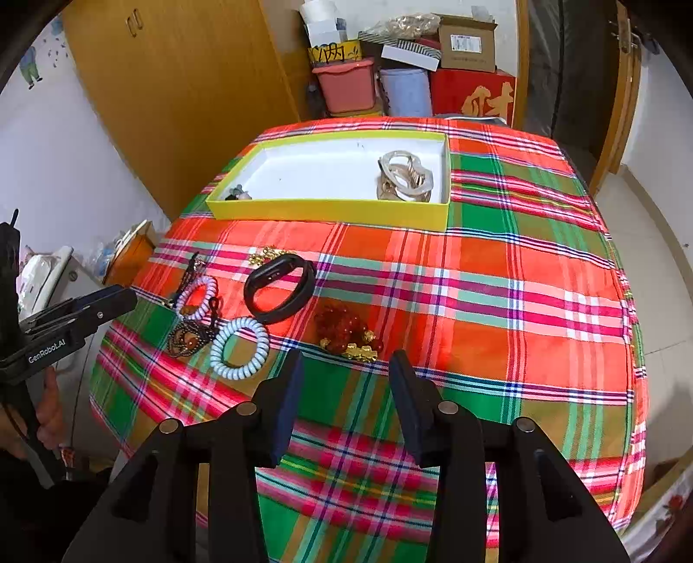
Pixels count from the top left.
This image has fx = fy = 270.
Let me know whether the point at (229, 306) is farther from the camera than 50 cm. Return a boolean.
False
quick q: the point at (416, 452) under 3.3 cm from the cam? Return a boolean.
False
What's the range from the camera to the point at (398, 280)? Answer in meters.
Approximately 0.212 m.
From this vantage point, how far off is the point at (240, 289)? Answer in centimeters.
Approximately 24.1 cm.
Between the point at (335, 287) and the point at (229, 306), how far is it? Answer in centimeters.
Approximately 10.2 cm.
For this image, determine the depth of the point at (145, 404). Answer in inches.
Approximately 7.3 in.
